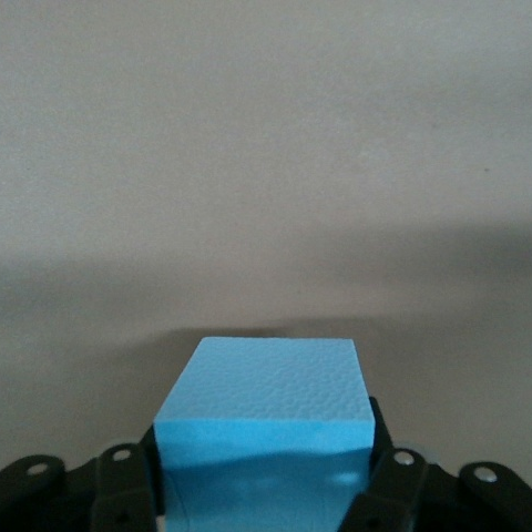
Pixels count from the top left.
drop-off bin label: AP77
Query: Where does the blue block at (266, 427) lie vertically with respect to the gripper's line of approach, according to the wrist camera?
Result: Relative to where the jaws point in the wrist view, the blue block at (266, 427) is 2.3 centimeters up.
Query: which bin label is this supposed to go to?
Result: It should go to the bin labelled AP77.
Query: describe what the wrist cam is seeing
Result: A light blue block with a textured face is between two black gripper fingers at the bottom of the view. The rest is a plain greyish surface with soft shadows across it. No other objects are visible.
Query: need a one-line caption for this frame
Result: A blue block sits between the black gripper jaws in front of a plain grey surface.
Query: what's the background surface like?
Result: Plain, smooth and greyish
